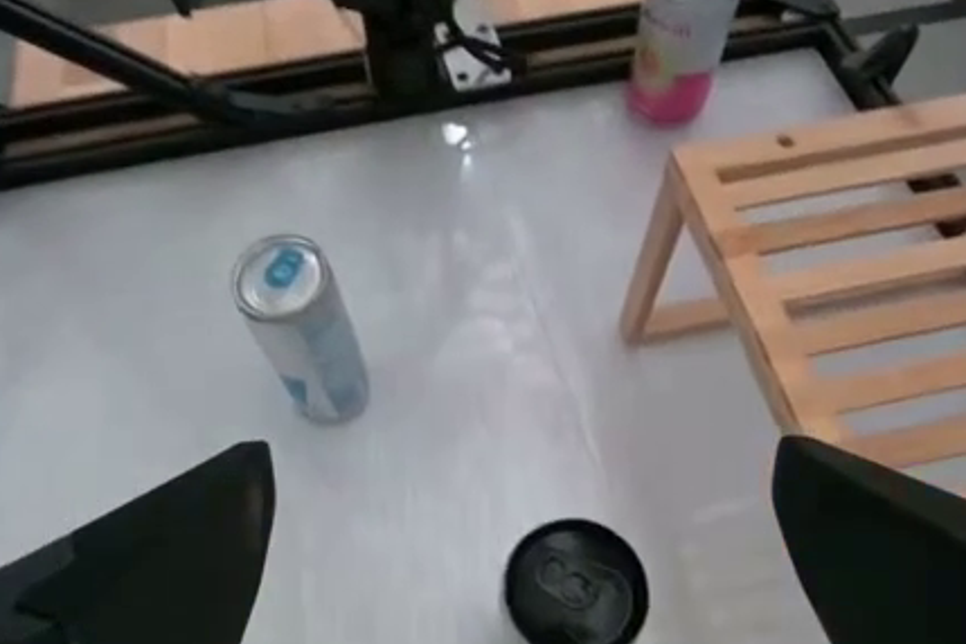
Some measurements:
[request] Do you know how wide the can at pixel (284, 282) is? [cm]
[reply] It measures about 4.8 cm.
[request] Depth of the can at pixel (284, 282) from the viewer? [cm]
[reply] Depth: 37.6 cm.
